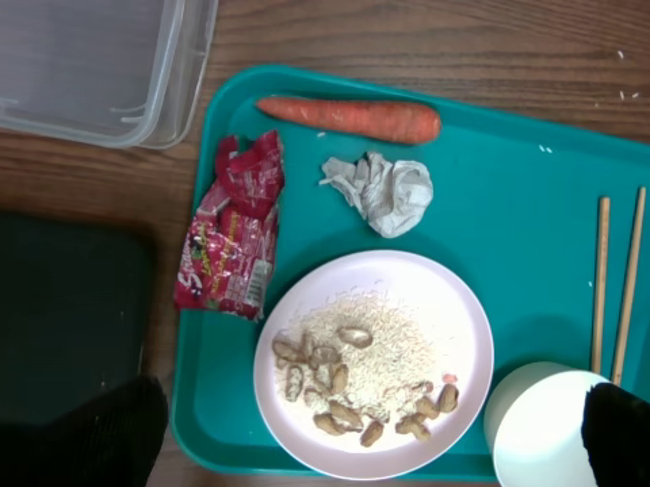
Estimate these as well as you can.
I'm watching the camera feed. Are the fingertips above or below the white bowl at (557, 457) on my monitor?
Above.
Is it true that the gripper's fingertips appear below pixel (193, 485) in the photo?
No.
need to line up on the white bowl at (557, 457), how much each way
16.1 cm to the right / 26.8 cm down.
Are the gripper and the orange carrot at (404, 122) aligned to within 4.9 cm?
Yes.
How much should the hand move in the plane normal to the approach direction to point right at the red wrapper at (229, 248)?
10.0 cm to the left / 6.3 cm down.
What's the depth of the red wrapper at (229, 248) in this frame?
30.1 cm.
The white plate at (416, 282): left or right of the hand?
Right.
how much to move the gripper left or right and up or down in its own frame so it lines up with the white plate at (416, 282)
3.1 cm to the right / 10.5 cm down.
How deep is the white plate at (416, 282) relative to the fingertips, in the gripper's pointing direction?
22.4 cm.
